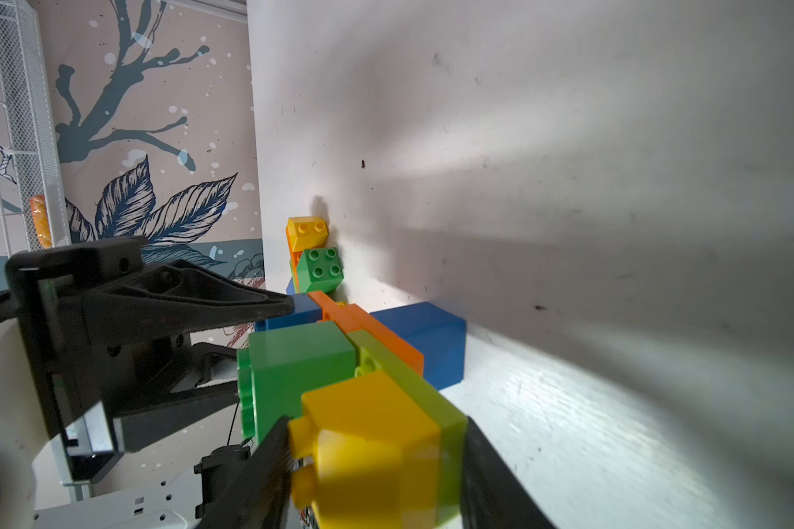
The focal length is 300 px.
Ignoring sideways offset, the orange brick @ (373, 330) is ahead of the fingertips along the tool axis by 3.7 cm.
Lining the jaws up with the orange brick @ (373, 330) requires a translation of 0.0 cm right and 0.8 cm up.
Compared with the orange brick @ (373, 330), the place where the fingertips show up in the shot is lower.
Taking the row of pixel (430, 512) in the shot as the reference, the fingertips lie above it.
